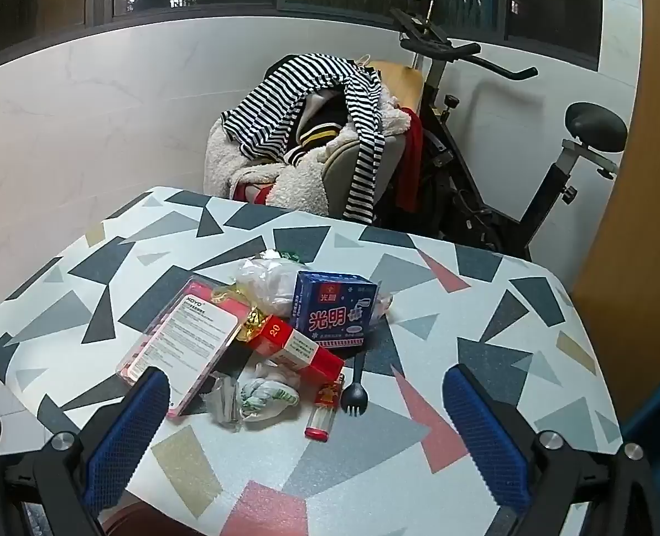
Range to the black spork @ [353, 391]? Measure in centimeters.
34.7
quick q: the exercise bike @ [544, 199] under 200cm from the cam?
Yes.
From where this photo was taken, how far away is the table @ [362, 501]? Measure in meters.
0.251
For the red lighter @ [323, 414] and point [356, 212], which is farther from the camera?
point [356, 212]
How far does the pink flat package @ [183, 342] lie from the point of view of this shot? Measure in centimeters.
34.9
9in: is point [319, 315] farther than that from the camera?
Yes.
